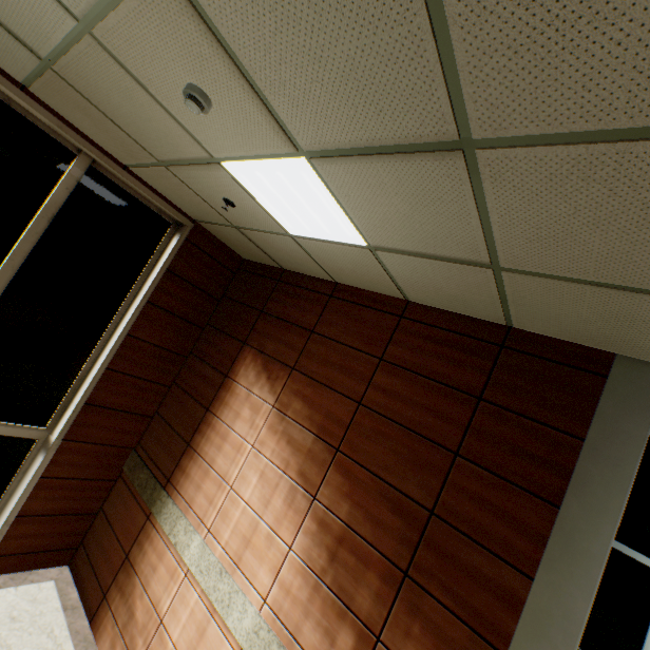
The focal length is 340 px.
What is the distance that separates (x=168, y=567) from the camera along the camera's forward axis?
3830 millimetres

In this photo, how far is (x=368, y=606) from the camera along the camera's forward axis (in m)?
2.69

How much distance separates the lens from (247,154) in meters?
2.37

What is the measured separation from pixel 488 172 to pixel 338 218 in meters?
1.27

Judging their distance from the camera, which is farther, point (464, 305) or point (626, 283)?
point (464, 305)

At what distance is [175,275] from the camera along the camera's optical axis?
15.5 ft

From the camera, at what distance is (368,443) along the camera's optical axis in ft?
10.5

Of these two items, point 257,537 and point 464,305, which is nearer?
point 464,305

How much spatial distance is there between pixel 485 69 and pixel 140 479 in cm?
550

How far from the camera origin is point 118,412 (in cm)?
465

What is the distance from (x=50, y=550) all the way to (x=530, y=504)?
19.0ft

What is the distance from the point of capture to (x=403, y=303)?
143 inches

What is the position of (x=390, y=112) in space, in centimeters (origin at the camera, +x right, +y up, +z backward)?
(29, 92, -147)

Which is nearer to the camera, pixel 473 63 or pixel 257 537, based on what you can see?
pixel 473 63

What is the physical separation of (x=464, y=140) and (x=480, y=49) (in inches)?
15.2

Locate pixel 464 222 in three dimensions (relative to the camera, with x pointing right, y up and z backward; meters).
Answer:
(0.79, 0.58, -1.92)

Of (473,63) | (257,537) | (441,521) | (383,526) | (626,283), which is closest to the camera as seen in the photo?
(473,63)

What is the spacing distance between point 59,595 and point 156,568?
1552 millimetres

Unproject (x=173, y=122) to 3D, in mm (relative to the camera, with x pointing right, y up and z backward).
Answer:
(-1102, 1471, -2453)

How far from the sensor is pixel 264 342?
4474 mm

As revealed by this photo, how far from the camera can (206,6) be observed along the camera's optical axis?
1.42 m

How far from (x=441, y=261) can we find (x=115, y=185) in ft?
12.9

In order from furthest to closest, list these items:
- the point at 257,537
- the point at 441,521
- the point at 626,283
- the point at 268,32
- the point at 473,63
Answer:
the point at 257,537 > the point at 441,521 > the point at 626,283 > the point at 268,32 > the point at 473,63
